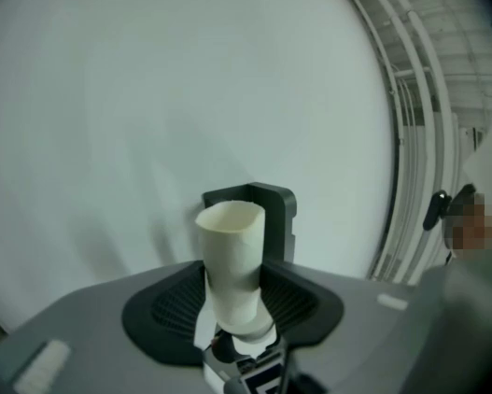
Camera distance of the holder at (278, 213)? The holder at (278, 213) sits about 17.7 cm away.
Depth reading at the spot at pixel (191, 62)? Approximately 14.9 cm.
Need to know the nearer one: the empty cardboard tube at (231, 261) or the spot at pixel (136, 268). The empty cardboard tube at (231, 261) is closest.
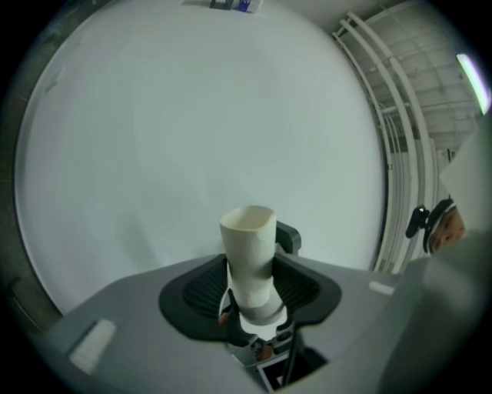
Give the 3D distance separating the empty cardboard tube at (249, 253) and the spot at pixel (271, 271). About 3.9 cm apart.
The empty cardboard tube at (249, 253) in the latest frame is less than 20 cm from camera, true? yes
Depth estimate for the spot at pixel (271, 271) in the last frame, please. Roughly 10.3 cm from the viewpoint.
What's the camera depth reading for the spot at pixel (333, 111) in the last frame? Looks like 30.7 cm.
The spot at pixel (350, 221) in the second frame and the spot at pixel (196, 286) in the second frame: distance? Roughly 52.4 cm in a straight line.
